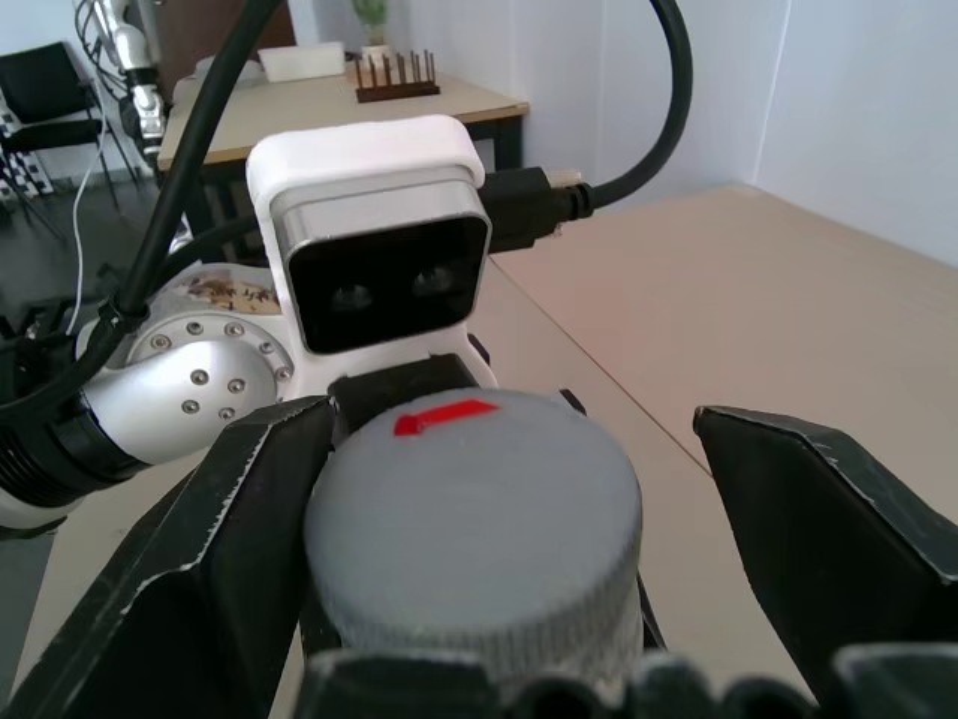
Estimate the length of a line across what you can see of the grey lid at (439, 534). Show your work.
Physical span ~ 4.7 cm
Opposite edges: (306, 534), (639, 534)
Apparent span = 639 - 306 = 333 px
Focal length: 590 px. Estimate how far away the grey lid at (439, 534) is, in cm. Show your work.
Distance from the camera = focal length * physical span / apparent span = 590 * 4.7 / 333 = 8.3 cm
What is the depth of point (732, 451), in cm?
8.9
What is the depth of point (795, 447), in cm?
7.5
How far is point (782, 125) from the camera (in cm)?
74.1
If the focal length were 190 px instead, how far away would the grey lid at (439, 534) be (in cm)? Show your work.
Distance from the camera = focal length * physical span / apparent span = 190 * 4.7 / 333 = 2.7 cm
